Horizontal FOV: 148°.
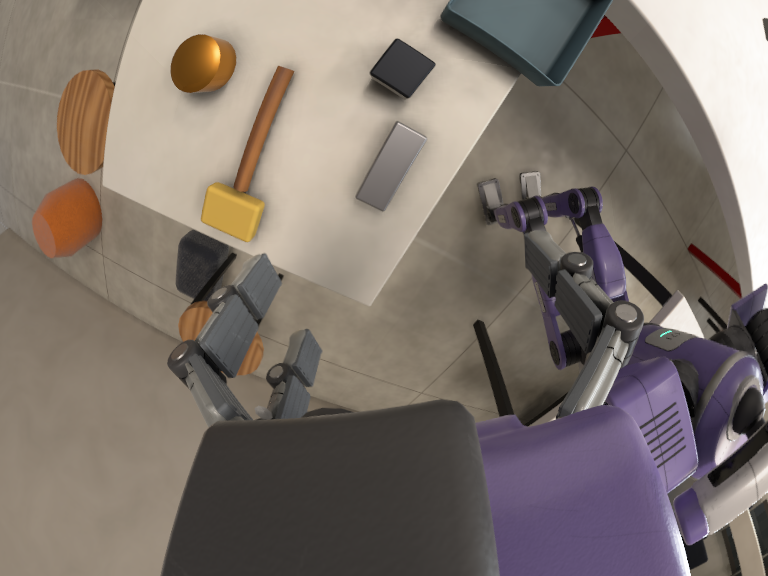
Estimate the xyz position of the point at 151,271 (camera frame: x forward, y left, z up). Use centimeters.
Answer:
(146.6, 145.8, 10.3)

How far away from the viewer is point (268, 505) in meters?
0.019

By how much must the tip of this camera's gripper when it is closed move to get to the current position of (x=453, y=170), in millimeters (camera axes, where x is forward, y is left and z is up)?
(264, -94, 173)

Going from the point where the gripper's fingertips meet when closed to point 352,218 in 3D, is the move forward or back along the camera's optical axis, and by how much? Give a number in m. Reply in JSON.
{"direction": "forward", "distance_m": 0.312}

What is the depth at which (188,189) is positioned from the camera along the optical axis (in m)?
0.427

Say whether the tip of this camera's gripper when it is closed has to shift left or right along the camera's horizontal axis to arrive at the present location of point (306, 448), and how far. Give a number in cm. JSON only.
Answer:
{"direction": "left", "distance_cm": 1.8}

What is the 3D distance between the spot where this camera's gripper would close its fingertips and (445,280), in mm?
1366

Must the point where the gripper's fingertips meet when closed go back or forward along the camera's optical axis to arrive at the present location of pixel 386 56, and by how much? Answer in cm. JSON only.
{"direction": "forward", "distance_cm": 12.5}

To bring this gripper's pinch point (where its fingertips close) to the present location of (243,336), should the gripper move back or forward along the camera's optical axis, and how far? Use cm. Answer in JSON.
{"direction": "back", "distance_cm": 4.0}

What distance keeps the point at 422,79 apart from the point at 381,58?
56mm

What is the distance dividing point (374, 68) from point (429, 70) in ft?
0.216

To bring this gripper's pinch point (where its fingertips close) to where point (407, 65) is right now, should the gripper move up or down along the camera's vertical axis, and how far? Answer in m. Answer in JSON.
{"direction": "up", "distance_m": 0.261}

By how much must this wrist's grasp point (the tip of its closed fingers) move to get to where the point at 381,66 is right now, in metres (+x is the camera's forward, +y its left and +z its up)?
(0.132, 0.014, 0.259)

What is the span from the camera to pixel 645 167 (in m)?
1.052

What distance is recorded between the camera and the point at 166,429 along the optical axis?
4.320 feet

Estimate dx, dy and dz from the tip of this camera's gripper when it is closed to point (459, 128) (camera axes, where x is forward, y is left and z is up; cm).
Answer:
(22.6, -9.8, 22.7)

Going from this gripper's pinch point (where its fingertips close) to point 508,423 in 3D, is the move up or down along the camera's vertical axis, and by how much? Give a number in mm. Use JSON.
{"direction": "down", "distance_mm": 29}

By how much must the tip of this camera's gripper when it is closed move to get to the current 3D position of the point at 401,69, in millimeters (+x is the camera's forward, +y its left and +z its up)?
(134, -9, 256)

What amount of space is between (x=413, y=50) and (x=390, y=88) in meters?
0.060

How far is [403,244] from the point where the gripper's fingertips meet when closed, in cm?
34.5
